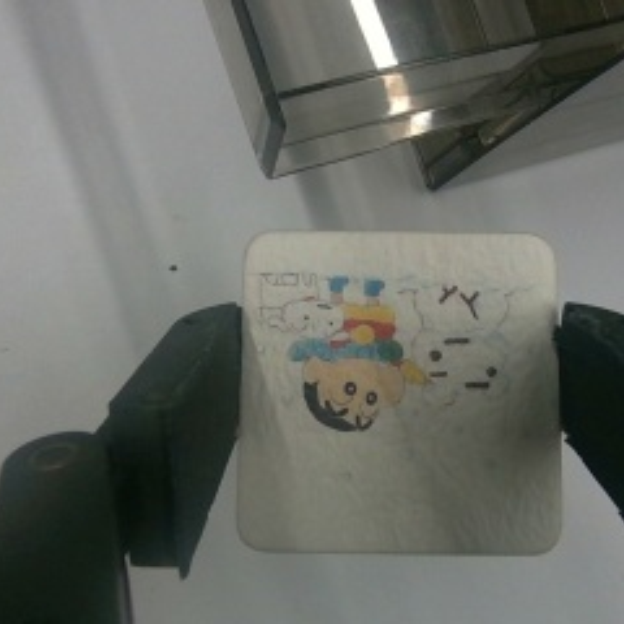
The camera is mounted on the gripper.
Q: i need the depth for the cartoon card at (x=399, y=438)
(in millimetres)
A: 87 mm
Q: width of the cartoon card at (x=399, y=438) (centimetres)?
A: 4.9 cm
